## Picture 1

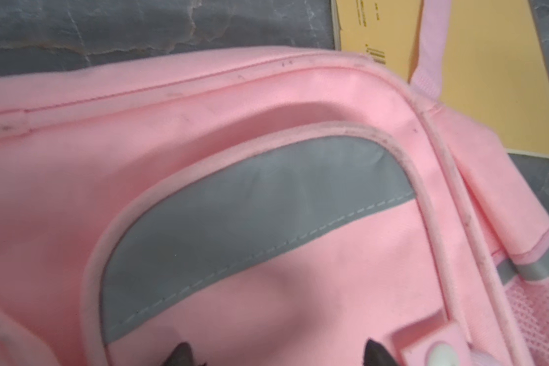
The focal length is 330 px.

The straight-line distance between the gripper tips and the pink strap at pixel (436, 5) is 26.6 cm.
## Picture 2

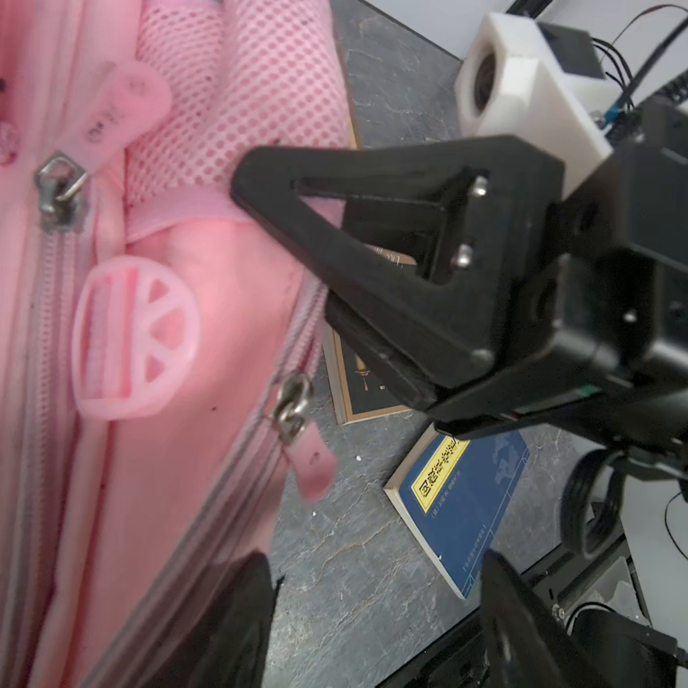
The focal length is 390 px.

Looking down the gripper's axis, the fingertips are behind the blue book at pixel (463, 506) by 21.1 cm.
